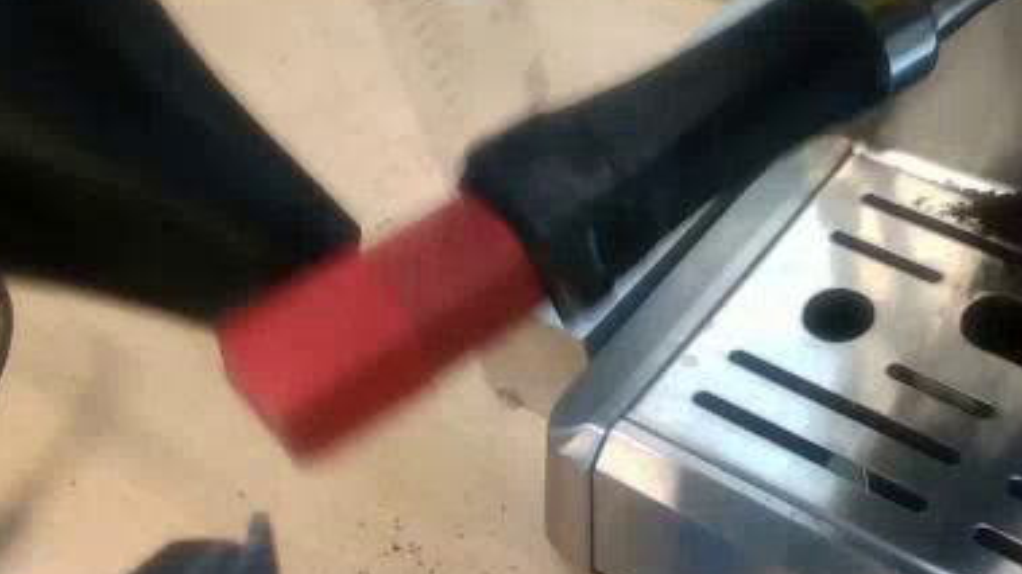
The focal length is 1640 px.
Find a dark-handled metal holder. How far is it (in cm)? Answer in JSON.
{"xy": [680, 144], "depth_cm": 27.3}
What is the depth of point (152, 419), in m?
0.506
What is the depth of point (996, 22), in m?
0.406
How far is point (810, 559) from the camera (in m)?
0.380
